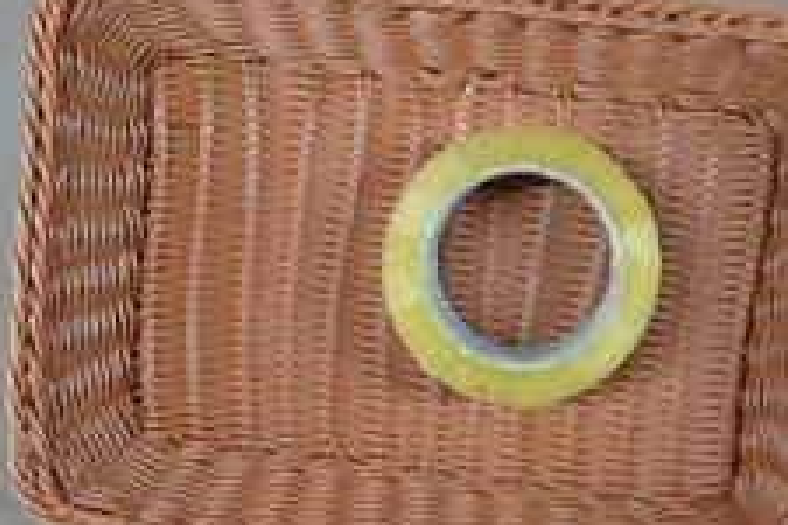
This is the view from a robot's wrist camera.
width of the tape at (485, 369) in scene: 11.1 cm
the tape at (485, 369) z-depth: 55.6 cm
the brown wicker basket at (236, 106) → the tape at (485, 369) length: 16.3 cm
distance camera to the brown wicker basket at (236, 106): 59.4 cm
